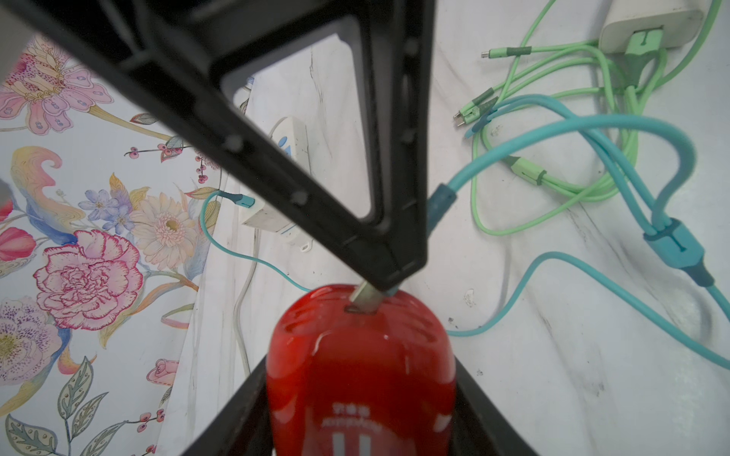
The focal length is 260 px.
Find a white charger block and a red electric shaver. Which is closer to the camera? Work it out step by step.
White charger block: pixel (651, 22), depth ≈ 15.5 cm
Red electric shaver: pixel (354, 339), depth ≈ 6.6 cm
Compare the depths: 6.6 < 15.5
Closer to the camera: red electric shaver
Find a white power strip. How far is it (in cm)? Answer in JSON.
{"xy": [292, 138], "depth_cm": 37.5}
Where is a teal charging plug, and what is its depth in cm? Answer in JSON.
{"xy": [440, 200], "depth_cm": 6.8}
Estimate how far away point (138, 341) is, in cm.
48.6
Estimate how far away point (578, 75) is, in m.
0.197
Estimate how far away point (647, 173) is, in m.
0.162
